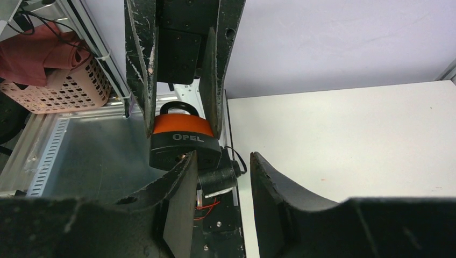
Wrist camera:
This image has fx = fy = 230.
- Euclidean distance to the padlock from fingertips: 3.0 centimeters
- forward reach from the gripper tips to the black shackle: 6.0 centimeters
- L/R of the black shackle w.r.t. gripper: left
